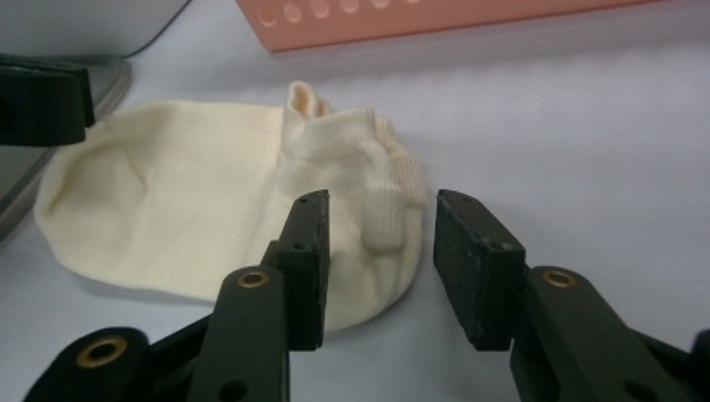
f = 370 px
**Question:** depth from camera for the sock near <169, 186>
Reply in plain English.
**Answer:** The camera is 5.7 inches from the sock near <169, 186>.

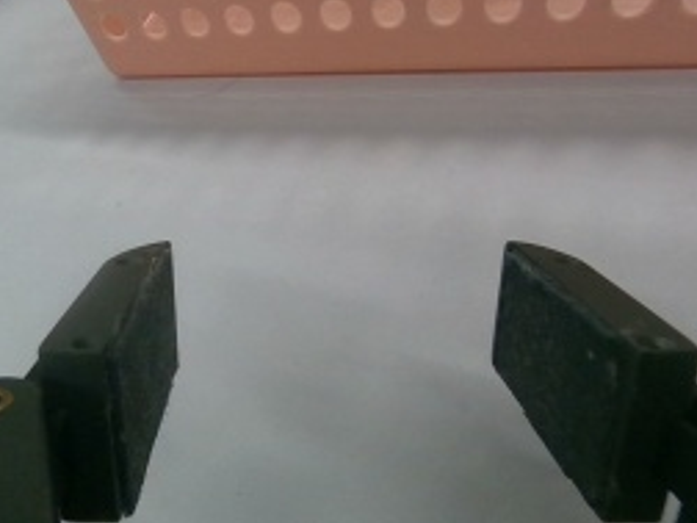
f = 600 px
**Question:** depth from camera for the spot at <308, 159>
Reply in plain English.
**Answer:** The camera is 6.6 inches from the spot at <308, 159>.

